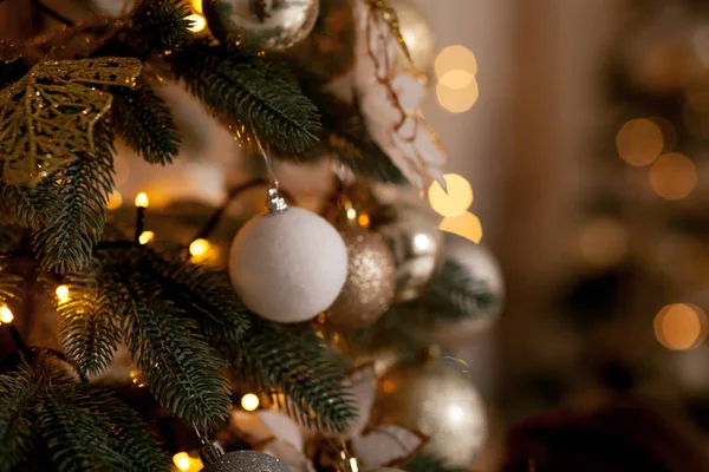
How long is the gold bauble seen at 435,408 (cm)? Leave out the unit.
7.6
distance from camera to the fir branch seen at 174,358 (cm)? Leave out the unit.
49.5
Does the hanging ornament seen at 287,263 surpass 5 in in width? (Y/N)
N.
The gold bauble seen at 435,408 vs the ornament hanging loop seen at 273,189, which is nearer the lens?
ornament hanging loop
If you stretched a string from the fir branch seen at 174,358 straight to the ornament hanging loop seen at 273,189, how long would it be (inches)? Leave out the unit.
4.2
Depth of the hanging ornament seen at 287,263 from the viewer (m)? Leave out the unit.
0.521
